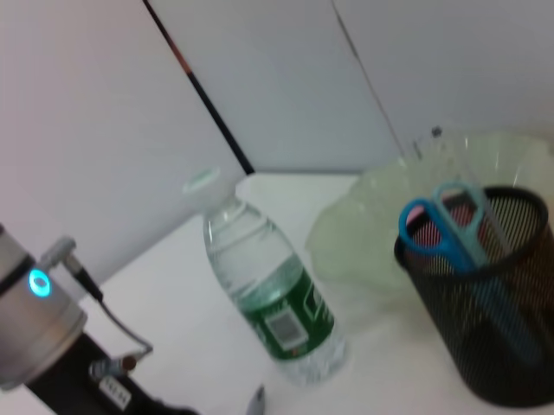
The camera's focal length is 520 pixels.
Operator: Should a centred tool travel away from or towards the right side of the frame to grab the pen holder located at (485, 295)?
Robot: Towards.
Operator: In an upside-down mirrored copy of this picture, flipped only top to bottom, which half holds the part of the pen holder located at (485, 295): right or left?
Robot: Right.
